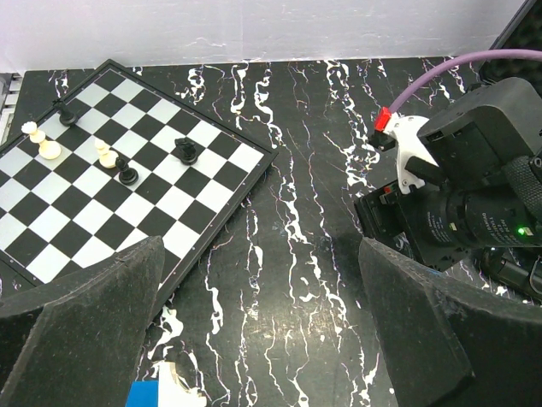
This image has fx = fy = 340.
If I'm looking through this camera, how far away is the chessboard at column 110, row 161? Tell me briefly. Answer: It's 42.7 cm away.
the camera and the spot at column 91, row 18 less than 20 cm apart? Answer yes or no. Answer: No
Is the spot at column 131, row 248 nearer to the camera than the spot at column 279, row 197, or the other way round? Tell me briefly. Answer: It's the spot at column 131, row 248.
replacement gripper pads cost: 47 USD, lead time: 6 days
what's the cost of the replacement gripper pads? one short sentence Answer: The replacement gripper pads cost 47 USD.
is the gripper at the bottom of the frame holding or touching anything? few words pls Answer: Nothing, jaws look empty
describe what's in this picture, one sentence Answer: A black and white board with a few dark and cream pieces sits on a black marble-look surface, with open gripper jaws in the foreground and a black robot arm with a purple cable on the right.
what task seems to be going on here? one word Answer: Chess
